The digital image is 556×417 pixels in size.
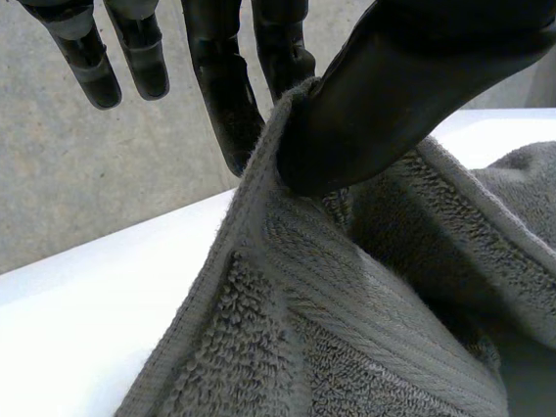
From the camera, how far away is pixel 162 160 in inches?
26.51

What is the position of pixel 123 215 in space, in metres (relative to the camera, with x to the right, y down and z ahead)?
(-0.267, 0.013, 0.658)

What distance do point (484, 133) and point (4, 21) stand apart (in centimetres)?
90.1

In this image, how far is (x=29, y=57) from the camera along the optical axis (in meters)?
0.545

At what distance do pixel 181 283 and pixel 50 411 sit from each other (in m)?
0.188

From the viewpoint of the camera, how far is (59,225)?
23.99 inches

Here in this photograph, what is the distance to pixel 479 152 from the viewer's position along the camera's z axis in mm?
763

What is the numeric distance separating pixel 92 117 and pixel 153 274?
29.1cm

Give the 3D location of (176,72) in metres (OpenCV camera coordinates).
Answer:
(-0.175, -0.235, 0.655)

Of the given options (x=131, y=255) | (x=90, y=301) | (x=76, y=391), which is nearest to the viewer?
(x=76, y=391)

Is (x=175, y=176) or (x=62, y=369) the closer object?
(x=62, y=369)

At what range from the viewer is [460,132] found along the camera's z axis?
0.869 metres

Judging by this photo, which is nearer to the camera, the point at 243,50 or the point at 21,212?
the point at 21,212

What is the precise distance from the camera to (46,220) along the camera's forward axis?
23.58 inches

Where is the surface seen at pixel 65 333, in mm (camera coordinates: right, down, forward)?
(-222, 130, 393)

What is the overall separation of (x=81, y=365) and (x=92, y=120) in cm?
40.0

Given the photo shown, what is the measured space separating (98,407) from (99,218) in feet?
1.291

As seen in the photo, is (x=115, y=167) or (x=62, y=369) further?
(x=115, y=167)

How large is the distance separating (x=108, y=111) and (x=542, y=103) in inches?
51.34

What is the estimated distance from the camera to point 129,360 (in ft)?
1.155

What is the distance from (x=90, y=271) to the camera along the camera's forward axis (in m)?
0.514

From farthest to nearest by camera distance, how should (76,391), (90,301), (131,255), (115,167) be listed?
(115,167), (131,255), (90,301), (76,391)

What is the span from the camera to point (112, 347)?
36.9 centimetres
